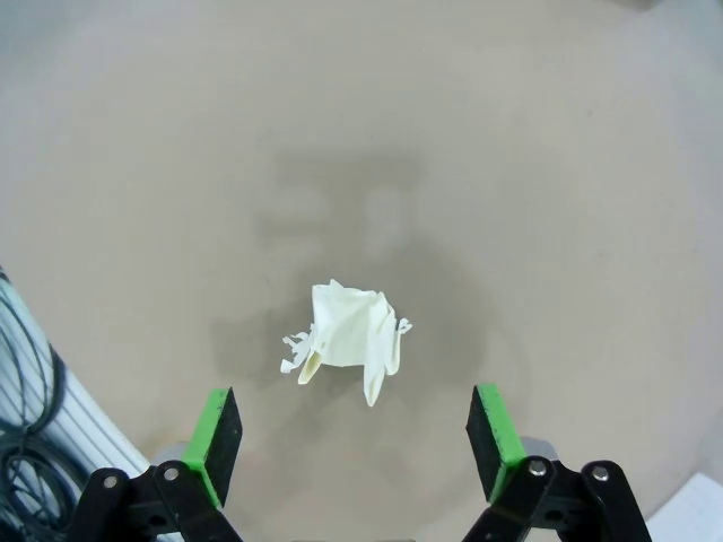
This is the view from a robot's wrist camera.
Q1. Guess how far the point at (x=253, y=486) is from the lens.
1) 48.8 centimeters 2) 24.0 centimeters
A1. 2)

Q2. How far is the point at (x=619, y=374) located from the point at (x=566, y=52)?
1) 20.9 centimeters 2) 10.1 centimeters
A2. 1)

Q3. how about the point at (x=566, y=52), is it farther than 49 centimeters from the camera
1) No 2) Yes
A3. 1)

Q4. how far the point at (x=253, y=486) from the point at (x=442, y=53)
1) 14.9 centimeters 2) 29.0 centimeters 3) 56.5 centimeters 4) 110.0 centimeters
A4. 2)

